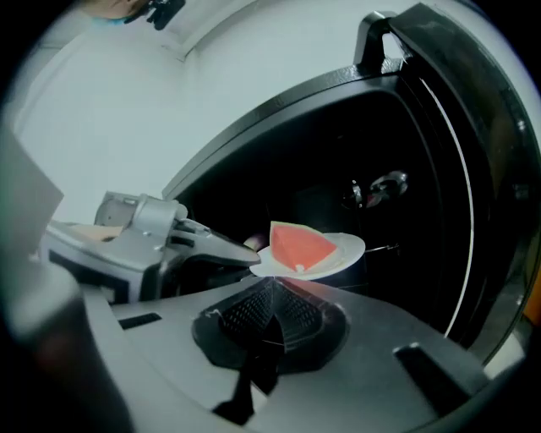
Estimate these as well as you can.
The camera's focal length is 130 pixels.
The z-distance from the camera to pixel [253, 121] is 108 mm.
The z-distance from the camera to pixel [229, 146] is 125 mm.
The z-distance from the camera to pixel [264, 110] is 102 mm.
